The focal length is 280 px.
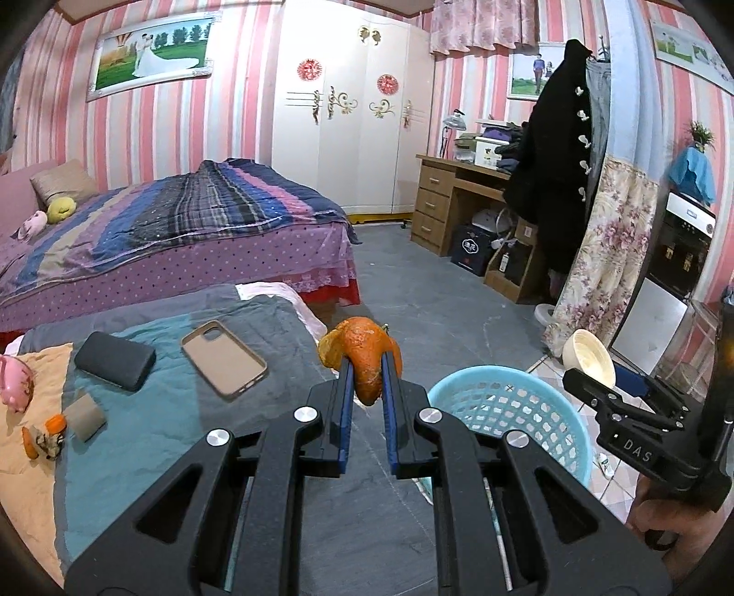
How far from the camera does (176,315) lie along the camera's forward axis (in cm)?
39.7

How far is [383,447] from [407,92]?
112.86 inches

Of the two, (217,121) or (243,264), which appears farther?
(217,121)

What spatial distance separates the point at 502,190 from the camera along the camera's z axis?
1521 mm

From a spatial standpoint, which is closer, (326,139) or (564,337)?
(564,337)

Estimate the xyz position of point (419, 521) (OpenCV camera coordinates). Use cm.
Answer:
(4.8, 20.9, 19.1)

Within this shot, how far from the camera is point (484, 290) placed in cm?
168.5

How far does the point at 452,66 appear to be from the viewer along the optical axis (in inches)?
80.41

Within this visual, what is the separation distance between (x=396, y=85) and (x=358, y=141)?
702 mm

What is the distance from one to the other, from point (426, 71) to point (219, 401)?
3.119 m

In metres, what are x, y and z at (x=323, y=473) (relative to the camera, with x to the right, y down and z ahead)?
(-0.012, 0.048, 0.064)

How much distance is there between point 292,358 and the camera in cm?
35.5

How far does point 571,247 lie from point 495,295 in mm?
603

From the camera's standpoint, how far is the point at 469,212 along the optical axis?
1.985 meters

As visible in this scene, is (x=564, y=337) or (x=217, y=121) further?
(x=217, y=121)

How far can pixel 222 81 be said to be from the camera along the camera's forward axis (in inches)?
72.03

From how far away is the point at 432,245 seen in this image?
2161 mm

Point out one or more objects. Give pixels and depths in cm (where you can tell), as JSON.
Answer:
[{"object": "pink toy pig", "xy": [16, 381]}, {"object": "dark wallet", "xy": [115, 360]}, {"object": "orange peel", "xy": [365, 355], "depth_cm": 11.0}, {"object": "light blue mesh basket", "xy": [528, 413]}, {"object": "phone case", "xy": [224, 358], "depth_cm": 34.3}, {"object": "tape roll", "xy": [85, 415]}]
